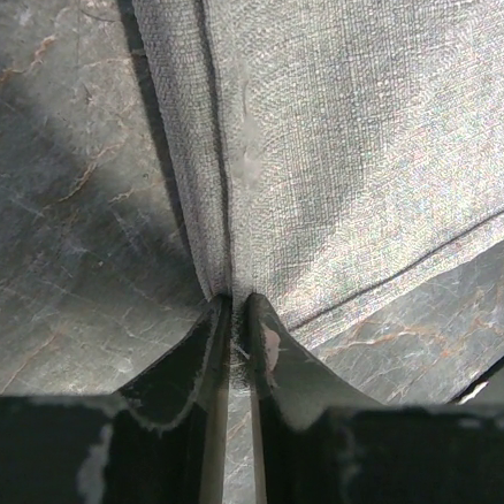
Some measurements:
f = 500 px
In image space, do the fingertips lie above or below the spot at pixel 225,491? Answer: above
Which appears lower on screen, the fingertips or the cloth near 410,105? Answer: the fingertips
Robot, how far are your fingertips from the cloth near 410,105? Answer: ~8.0 centimeters
